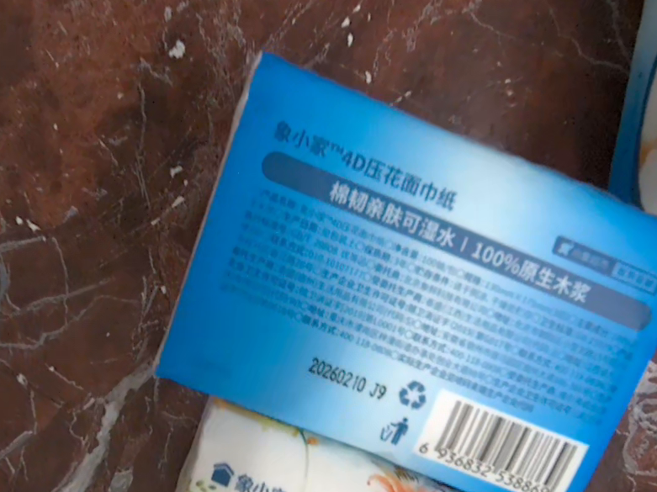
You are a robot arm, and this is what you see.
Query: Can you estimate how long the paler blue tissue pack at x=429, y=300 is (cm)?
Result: 12.7 cm
